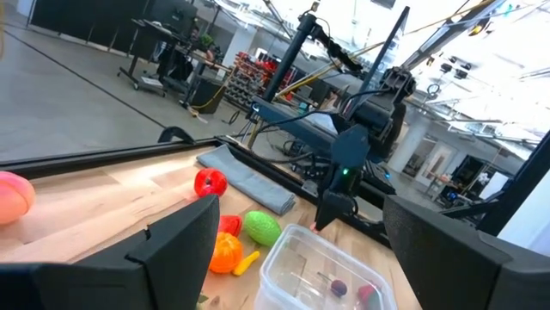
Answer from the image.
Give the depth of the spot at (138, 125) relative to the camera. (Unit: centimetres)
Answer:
It's 237.1 cm away.
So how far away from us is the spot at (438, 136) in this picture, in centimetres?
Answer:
I'd say 374.8 cm.
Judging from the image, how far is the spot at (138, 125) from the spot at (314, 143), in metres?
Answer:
Approximately 1.985 m.
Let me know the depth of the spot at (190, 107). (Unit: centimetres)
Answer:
About 343.0 cm from the camera.
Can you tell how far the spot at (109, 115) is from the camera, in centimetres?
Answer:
Roughly 229.1 cm.
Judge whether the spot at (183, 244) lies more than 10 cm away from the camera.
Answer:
No
